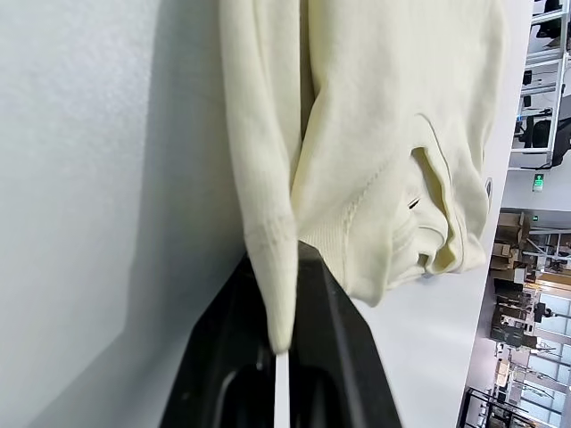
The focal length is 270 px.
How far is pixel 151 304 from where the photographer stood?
70mm

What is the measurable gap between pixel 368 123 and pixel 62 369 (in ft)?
0.35

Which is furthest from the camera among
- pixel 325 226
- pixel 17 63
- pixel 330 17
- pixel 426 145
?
pixel 426 145

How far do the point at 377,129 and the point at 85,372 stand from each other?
0.11 metres

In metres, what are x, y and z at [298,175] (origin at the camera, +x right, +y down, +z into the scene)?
(0.004, -0.016, 0.081)

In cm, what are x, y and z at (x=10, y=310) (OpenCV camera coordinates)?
(-5.6, 1.7, 5.4)

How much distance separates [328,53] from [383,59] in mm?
25

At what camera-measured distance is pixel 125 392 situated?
7.0 centimetres

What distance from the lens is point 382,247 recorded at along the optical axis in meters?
0.12

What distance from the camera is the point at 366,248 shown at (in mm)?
113

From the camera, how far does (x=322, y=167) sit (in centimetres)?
8.3

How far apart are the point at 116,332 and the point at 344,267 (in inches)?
3.04

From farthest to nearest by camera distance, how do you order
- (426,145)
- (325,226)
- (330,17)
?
(426,145), (325,226), (330,17)

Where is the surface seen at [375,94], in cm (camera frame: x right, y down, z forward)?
(2.9, -4.4, 8.9)

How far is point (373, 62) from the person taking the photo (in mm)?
85

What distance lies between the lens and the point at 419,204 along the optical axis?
0.16 metres

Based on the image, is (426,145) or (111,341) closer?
(111,341)

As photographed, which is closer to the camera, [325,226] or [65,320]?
[65,320]

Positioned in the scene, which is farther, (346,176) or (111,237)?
(346,176)

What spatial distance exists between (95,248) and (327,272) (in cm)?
5.4

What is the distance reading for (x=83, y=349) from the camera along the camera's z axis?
6.3 centimetres

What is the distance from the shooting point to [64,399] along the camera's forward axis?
2.43 inches

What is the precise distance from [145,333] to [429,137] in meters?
0.17
